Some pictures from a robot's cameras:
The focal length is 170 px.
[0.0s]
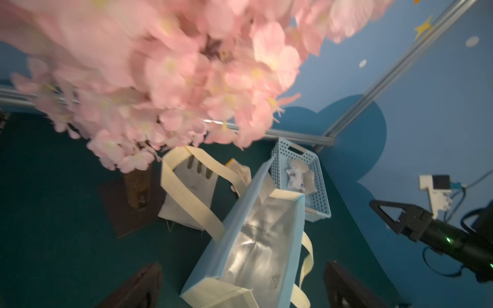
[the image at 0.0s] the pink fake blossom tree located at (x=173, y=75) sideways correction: Left by 0.044 metres
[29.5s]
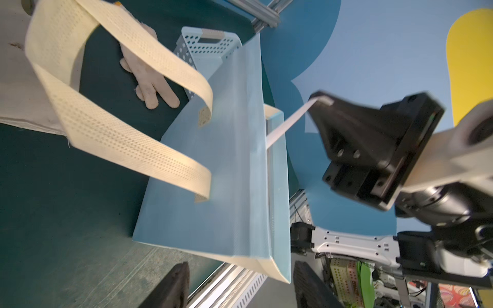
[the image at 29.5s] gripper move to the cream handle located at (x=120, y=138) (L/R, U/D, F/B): Left by 0.075 metres / up by 0.055 metres / forward by 0.039 metres
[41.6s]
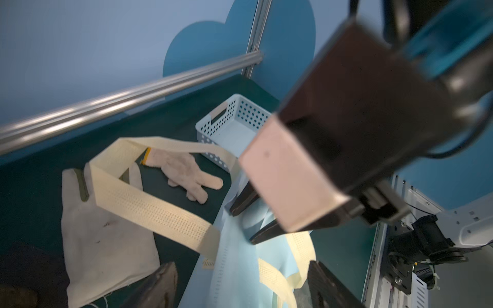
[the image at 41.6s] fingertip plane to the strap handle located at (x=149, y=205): 0.056 metres
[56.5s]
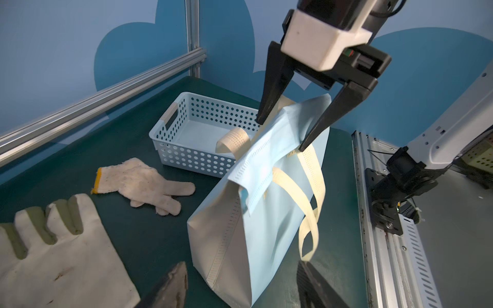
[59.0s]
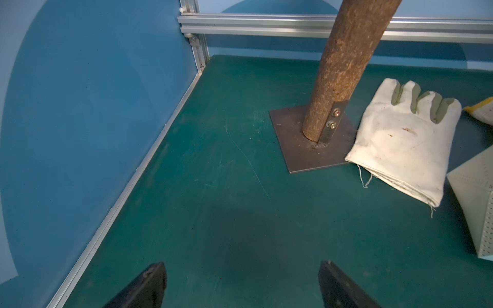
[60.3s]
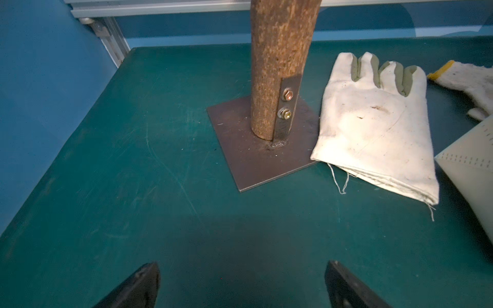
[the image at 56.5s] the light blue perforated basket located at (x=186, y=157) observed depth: 0.376 metres
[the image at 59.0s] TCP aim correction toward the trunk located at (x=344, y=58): Right by 0.110 metres / up by 0.102 metres
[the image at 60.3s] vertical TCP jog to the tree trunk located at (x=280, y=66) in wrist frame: Up by 0.093 metres
